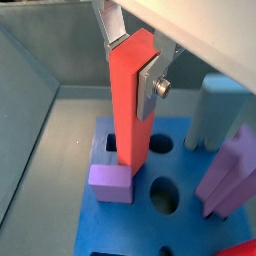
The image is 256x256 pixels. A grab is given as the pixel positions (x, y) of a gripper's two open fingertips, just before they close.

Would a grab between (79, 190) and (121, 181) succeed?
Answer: No

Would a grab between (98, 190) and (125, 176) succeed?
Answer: No

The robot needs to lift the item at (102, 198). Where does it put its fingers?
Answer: [[81, 195], [144, 177]]

